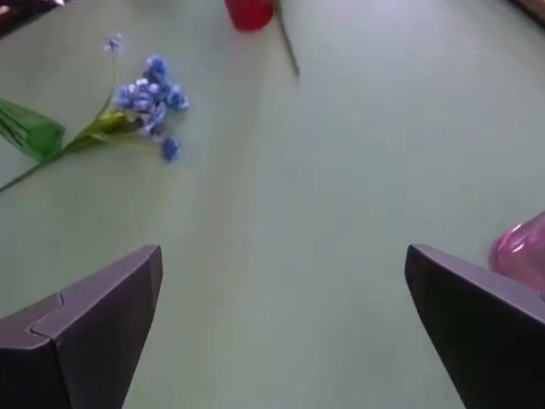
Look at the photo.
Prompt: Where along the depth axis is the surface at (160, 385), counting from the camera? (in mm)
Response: I'd estimate 365 mm.

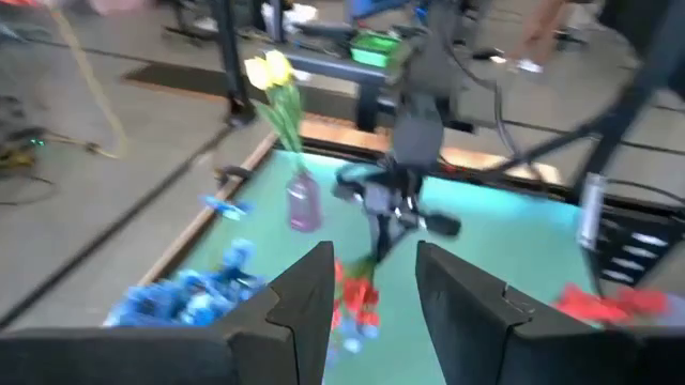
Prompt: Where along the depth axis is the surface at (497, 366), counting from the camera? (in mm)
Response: I'd estimate 61 mm.

